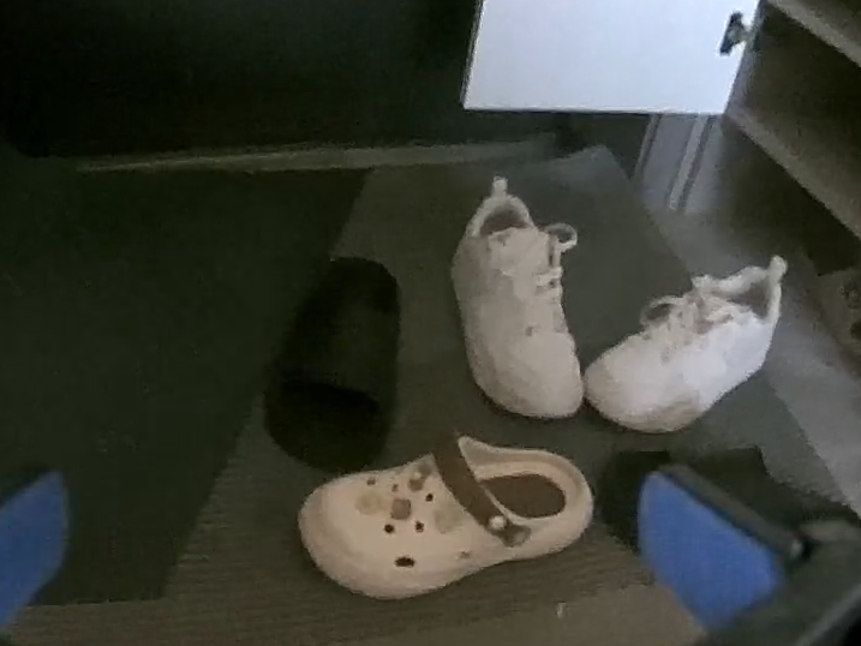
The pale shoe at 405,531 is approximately 104 millimeters in width.
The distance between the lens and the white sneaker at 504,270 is 921 millimeters.
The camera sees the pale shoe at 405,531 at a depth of 678 millimeters.
